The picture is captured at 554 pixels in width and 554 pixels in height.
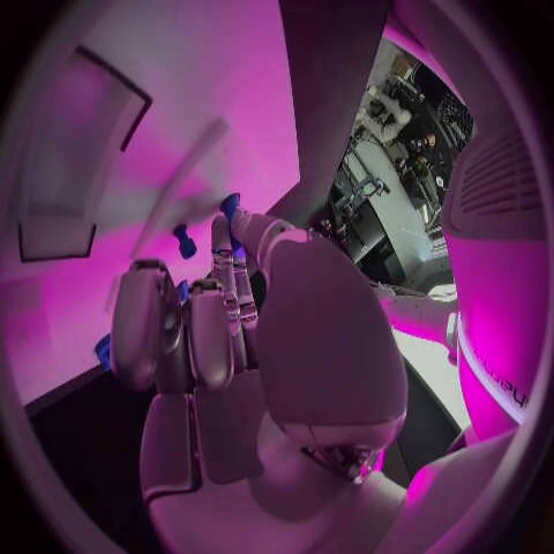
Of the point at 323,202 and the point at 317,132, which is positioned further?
the point at 323,202

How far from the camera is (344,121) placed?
152 mm

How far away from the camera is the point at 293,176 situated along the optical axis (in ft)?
0.637

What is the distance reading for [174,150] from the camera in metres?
0.063

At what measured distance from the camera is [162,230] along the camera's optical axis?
96 mm

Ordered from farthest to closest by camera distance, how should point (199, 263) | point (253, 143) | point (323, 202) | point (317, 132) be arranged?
point (323, 202) → point (199, 263) → point (317, 132) → point (253, 143)

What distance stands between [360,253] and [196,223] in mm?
1360

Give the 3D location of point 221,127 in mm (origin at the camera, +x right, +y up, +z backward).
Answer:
(-31, 71, -73)

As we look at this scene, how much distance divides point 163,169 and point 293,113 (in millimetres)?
103

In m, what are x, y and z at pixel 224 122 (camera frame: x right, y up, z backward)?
(-0.029, 0.073, -0.072)

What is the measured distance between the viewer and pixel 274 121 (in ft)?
0.312

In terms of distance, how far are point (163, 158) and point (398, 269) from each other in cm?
331.3

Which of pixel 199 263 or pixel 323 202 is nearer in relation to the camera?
pixel 199 263

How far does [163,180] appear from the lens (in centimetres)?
7.1

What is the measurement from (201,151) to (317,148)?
161 millimetres

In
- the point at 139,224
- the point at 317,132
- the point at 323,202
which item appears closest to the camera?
the point at 139,224

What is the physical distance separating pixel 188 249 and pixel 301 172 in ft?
0.579

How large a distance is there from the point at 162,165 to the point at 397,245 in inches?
119.52

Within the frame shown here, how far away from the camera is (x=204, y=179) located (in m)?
0.094

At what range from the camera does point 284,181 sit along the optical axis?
189 millimetres

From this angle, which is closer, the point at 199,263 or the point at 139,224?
the point at 139,224

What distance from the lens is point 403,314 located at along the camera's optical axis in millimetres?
340

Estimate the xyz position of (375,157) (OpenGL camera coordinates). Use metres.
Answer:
(1.572, 1.447, -1.786)
